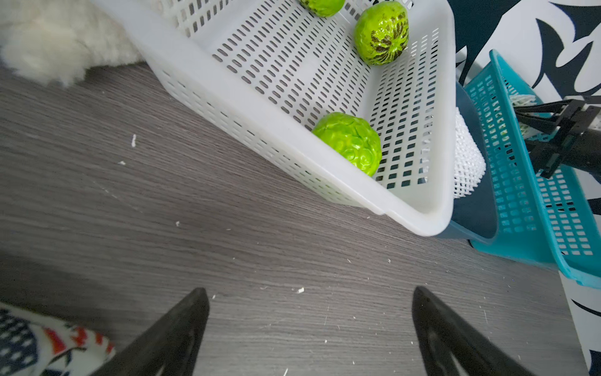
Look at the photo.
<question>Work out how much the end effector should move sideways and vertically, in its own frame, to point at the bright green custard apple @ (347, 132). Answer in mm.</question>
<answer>36 to the right, then 42 up</answer>
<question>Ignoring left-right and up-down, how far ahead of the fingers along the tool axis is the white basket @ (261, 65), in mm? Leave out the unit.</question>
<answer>202</answer>
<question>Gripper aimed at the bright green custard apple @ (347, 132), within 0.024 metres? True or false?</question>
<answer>False.</answer>
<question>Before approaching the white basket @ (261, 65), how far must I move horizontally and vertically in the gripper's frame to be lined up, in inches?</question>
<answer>1.9 to the left, then 3.5 up</answer>
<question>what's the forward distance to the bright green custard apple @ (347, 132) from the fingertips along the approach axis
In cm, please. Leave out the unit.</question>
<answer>11.3</answer>
